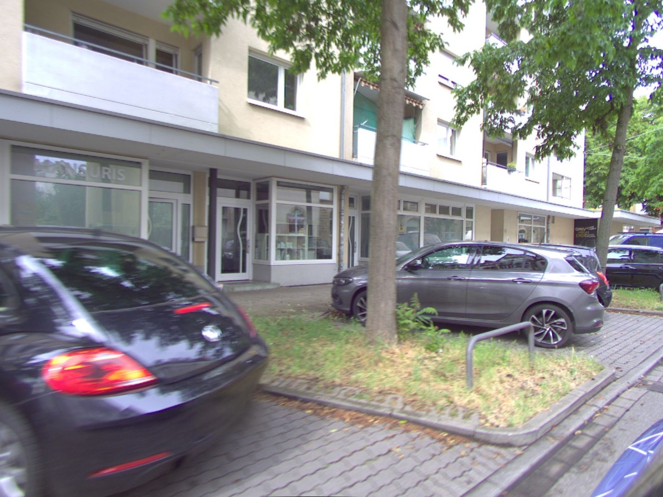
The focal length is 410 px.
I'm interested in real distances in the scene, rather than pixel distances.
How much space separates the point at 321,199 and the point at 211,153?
17.0 ft

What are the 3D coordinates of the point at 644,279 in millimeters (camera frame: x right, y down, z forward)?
(9012, 856, 12371)

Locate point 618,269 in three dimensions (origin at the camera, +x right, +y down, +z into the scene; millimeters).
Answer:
(8369, 572, 12499)

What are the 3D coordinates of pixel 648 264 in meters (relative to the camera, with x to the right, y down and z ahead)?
(9.07, 0.43, 12.28)

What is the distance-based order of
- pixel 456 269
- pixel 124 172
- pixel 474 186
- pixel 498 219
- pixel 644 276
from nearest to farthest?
pixel 456 269 → pixel 124 172 → pixel 644 276 → pixel 474 186 → pixel 498 219

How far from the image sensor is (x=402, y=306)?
6.79m

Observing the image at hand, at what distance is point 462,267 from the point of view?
6.57 m

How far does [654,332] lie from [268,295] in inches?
290

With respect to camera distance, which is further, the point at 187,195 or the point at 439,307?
the point at 187,195

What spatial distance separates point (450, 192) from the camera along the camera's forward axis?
14953 mm

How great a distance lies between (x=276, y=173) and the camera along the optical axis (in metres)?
11.0

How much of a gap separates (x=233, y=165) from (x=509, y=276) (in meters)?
6.53

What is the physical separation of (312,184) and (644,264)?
32.2ft

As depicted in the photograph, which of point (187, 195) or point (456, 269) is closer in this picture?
point (456, 269)

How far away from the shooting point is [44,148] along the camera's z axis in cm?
739

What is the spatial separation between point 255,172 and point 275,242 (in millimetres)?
1890

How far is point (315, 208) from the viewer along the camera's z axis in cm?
1261

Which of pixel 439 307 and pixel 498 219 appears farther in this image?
pixel 498 219

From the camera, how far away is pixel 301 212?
40.2ft

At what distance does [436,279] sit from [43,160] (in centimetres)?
738

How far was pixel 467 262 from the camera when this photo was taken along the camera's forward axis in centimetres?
660

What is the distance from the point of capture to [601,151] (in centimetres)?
3970

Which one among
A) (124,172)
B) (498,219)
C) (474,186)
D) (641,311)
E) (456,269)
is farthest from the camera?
(498,219)
